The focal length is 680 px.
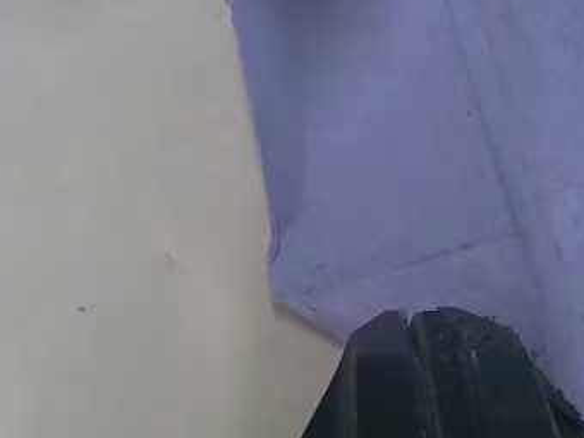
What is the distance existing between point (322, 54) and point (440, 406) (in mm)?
77

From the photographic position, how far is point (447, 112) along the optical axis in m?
0.112

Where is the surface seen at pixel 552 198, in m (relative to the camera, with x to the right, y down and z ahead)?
(0.040, -0.003, 0.100)

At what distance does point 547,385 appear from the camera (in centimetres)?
6.6

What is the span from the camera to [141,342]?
0.114 m

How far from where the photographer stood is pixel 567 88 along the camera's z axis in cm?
10.9

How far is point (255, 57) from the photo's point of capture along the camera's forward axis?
121 mm

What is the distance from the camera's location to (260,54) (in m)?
0.121

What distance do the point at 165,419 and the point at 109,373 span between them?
0.014 m

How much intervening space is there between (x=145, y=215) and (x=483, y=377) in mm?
77

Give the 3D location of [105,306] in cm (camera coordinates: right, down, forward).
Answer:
(-3.2, 1.5, 12.0)

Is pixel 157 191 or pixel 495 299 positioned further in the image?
pixel 157 191

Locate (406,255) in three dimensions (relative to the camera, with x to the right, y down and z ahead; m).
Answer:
(0.018, 0.006, 0.103)

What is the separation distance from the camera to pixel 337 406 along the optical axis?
0.069 meters

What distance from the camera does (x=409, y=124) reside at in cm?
11.3

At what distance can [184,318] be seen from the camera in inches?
4.50

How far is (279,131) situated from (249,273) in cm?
2.5

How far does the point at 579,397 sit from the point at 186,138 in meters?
0.084

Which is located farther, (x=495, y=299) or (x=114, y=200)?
(x=114, y=200)
